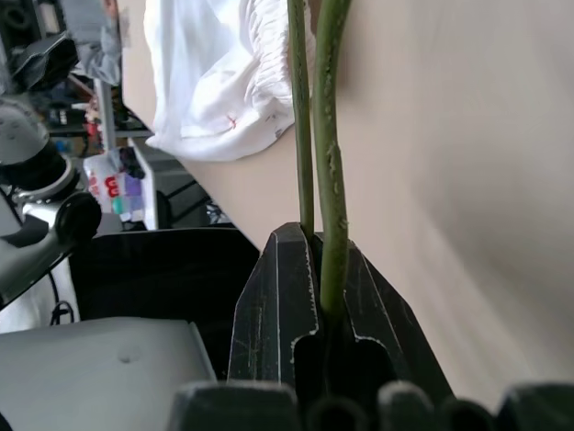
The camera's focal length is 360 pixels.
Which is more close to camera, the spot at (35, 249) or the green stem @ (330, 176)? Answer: The green stem @ (330, 176).
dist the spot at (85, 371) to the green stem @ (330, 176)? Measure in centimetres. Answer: Around 28.3 centimeters.
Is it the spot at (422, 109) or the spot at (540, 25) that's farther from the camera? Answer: The spot at (422, 109).
